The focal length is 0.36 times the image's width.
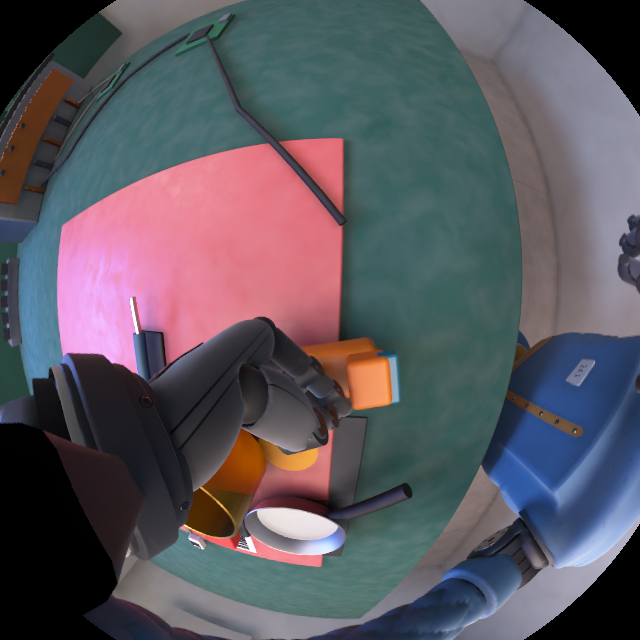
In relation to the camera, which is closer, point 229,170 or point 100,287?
point 229,170

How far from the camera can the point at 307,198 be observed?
229 mm

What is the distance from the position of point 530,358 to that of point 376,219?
0.513 m

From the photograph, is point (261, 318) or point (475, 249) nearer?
point (261, 318)

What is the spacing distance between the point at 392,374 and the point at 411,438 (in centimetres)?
15.5

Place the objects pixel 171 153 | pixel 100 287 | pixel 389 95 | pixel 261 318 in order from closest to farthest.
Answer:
pixel 261 318, pixel 389 95, pixel 171 153, pixel 100 287

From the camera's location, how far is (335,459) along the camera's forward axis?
266 mm

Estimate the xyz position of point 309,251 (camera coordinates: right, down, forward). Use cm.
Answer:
(-1.1, -7.3, 23.6)

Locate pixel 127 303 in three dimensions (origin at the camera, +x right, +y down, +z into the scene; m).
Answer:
(-0.306, -0.026, 0.272)

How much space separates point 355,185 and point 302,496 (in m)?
0.435

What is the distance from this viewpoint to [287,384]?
9.2 cm

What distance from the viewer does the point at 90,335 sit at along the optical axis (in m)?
0.296

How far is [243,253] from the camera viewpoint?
244 millimetres

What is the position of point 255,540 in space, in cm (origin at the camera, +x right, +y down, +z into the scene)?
(-14.0, 47.8, 31.6)

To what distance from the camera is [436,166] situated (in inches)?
8.35

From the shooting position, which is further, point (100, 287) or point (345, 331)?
point (100, 287)

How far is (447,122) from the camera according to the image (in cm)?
19.8

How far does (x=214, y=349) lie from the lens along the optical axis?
0.081m

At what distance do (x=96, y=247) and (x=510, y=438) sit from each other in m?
0.866

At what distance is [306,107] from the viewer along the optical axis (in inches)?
8.53

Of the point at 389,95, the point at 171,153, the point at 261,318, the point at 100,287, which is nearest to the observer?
the point at 261,318

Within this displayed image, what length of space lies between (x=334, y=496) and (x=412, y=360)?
24.0cm

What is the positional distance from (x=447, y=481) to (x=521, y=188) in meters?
1.581
